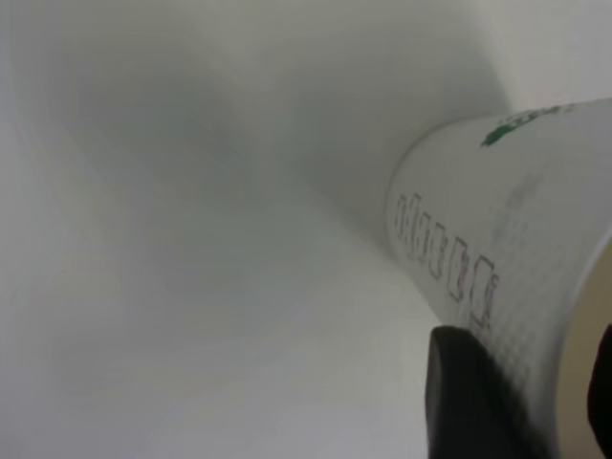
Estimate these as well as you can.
Give me the depth of the point at (x=40, y=152). Answer in a sentence.
Answer:
The point at (x=40, y=152) has a depth from the camera of 190 mm.
Give me the depth of the point at (x=377, y=413). Answer in a sentence.
Answer:
The point at (x=377, y=413) has a depth from the camera of 232 mm.
Give me the depth of the point at (x=328, y=107). Answer in a sentence.
Answer:
The point at (x=328, y=107) has a depth from the camera of 207 mm.
Give me the depth of the point at (x=227, y=19). Answer in a sentence.
Answer:
The point at (x=227, y=19) has a depth from the camera of 195 mm.
